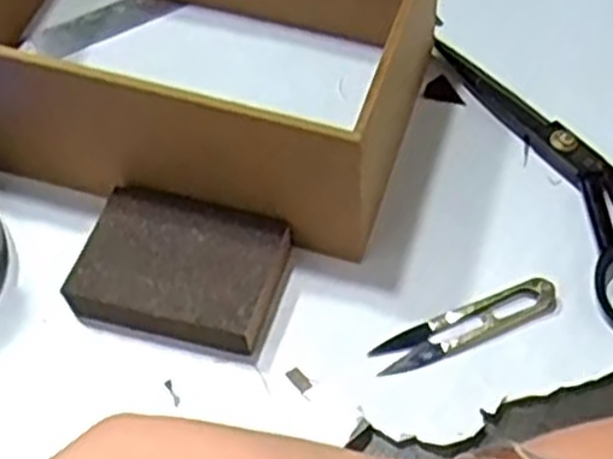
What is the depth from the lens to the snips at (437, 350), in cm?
46.0
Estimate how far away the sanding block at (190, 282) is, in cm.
46.3
